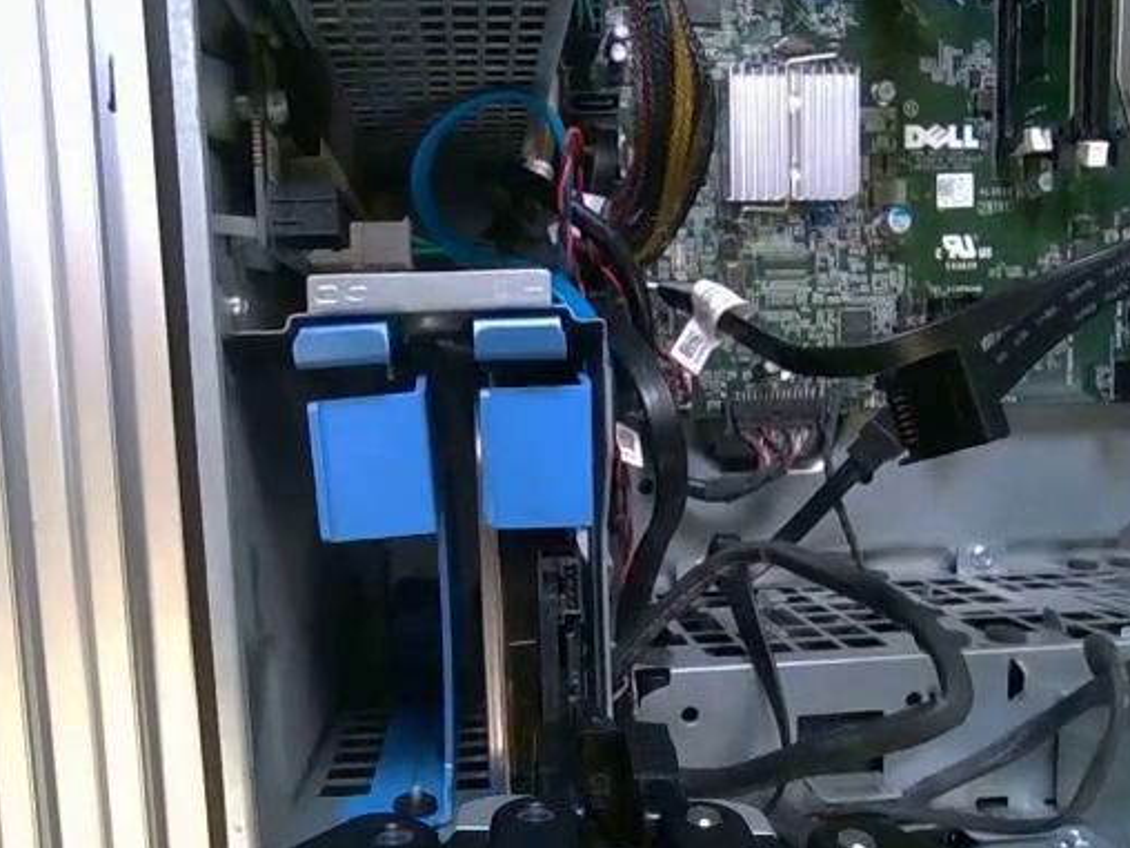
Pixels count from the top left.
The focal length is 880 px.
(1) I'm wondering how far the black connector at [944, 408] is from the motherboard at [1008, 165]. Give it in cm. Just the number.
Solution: 22.8
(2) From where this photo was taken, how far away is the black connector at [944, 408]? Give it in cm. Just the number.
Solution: 12.1
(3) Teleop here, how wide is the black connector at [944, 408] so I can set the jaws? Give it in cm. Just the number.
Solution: 1.4
